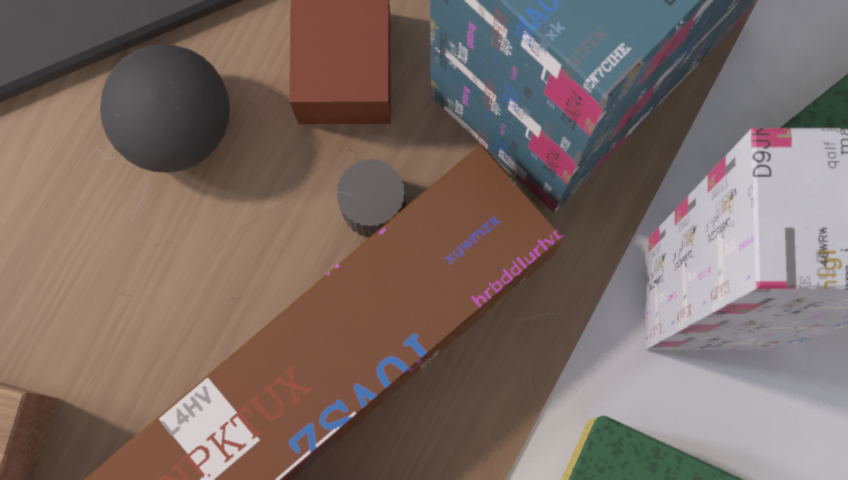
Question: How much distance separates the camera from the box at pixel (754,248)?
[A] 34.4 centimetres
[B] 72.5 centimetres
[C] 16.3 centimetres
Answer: [A] 34.4 centimetres

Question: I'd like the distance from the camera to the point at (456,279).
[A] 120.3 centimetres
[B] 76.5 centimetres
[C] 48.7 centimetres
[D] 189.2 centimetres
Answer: [C] 48.7 centimetres

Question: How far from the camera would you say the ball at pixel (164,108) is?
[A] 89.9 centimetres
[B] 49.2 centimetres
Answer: [B] 49.2 centimetres

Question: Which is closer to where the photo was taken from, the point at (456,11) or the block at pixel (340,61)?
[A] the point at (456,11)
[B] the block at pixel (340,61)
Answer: [A] the point at (456,11)

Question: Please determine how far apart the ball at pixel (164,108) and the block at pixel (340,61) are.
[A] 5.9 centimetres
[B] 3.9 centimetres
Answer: [A] 5.9 centimetres

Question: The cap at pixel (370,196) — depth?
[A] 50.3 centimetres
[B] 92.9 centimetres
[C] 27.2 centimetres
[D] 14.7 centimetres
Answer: [A] 50.3 centimetres

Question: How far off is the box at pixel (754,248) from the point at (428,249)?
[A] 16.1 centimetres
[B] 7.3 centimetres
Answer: [A] 16.1 centimetres

